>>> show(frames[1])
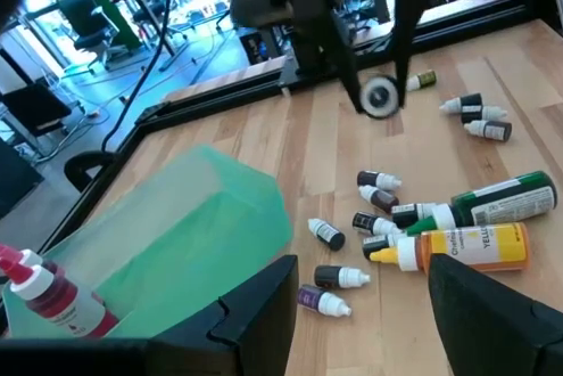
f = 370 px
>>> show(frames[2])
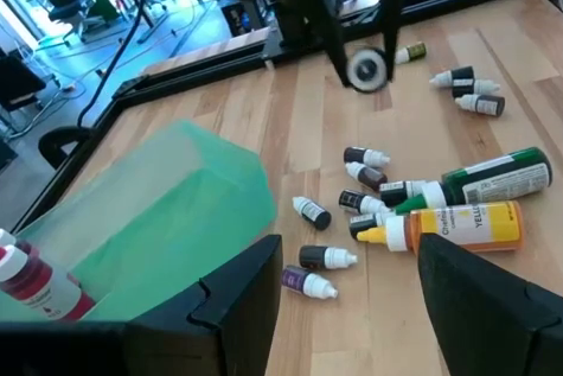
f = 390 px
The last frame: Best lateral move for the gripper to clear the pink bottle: right.
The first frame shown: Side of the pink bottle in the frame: left.
